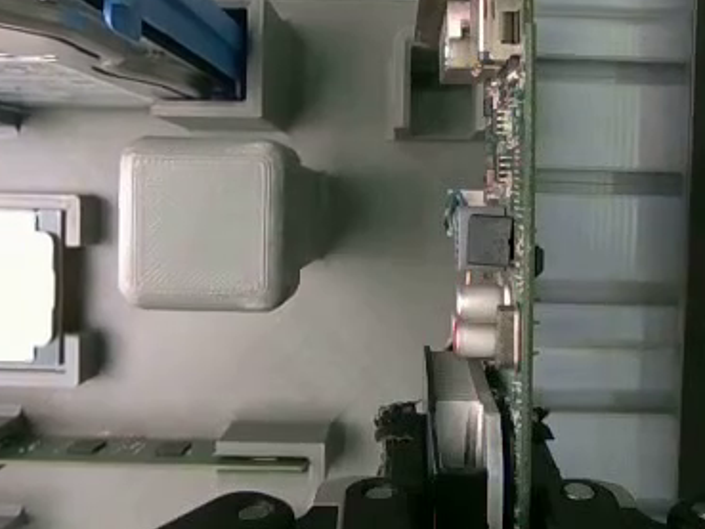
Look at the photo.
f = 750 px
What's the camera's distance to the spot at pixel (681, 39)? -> 25.2 centimetres
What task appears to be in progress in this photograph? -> A gripper appears to be handling a green circuit board among computer parts set in grey holders.
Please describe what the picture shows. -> The picture shows a grey surface with a rounded grey block, several grey holders containing computer components, an upright green circuit board on the right, and black gripper parts along the bottom edge.
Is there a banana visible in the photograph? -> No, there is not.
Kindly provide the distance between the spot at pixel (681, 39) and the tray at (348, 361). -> 16.4 centimetres
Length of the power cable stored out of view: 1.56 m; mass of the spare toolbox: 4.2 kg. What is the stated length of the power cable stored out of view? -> The stated length of the power cable is 1.56 m.
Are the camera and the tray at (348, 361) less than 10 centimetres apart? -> No
